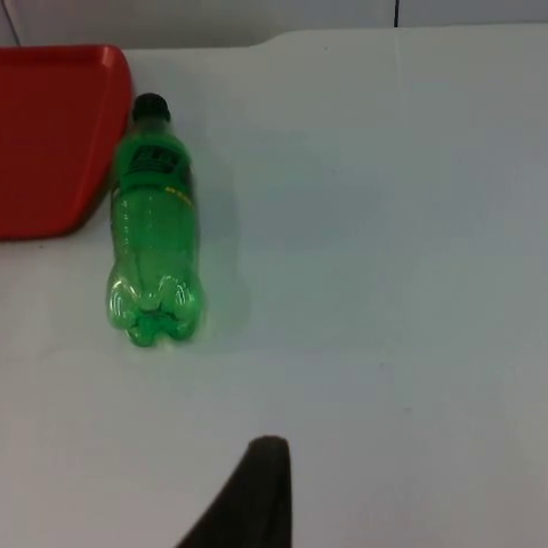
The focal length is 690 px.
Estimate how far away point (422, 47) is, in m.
0.71
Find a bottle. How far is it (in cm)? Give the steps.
Location: (155, 291)
Edge pixels: (111, 220), (195, 220)
Span in the image = 195 − 111 = 84 px
True span ≈ 5.8 cm
Distance = focal length × true span ÷ span in the image = 690 × 5.8 ÷ 84 = 47.6 cm
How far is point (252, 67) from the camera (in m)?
0.69
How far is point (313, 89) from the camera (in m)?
0.66
